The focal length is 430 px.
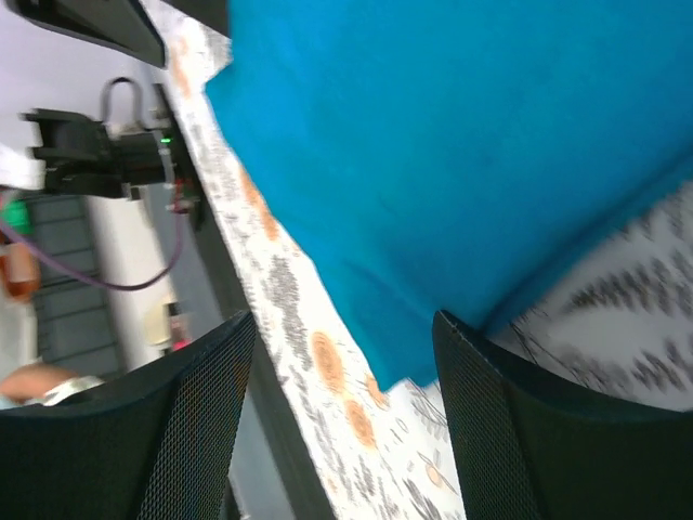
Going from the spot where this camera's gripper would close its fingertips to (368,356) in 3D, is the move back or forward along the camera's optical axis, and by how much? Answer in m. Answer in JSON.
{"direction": "forward", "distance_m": 0.040}

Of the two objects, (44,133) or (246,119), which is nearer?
(246,119)

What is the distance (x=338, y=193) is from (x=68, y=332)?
301.4 centimetres

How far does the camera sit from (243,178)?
0.329m

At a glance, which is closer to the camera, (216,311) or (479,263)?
(479,263)

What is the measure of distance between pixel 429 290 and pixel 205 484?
90 millimetres

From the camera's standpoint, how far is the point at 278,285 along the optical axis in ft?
1.024

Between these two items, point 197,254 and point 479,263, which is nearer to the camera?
point 479,263

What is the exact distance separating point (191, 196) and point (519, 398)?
1.561ft

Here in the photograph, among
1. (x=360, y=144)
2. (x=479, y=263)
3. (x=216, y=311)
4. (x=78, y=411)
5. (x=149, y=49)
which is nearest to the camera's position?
(x=78, y=411)

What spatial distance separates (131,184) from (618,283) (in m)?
0.509

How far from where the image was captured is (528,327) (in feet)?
0.422

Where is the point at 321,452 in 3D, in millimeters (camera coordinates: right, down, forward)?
(-19, 139, 315)

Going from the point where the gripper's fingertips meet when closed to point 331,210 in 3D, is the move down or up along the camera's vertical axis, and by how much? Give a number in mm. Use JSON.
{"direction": "up", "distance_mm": 42}

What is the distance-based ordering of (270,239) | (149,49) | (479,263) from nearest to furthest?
(479,263) < (149,49) < (270,239)

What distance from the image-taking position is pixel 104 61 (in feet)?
2.282

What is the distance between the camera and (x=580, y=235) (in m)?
0.103

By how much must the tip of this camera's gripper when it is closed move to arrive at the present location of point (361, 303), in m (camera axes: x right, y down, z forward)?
(0.008, -0.002, 0.035)

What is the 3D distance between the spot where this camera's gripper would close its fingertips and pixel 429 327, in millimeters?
33

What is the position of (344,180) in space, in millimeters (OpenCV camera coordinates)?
(-1, -33, 167)

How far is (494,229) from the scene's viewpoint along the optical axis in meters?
0.118

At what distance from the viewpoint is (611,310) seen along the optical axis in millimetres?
106

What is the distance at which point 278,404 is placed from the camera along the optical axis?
38.3 centimetres

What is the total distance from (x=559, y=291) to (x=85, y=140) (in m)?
0.488

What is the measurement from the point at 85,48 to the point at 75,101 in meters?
0.099

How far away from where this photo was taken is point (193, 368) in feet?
0.304

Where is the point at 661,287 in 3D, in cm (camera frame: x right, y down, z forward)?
(7.1, 0.5, 9.5)
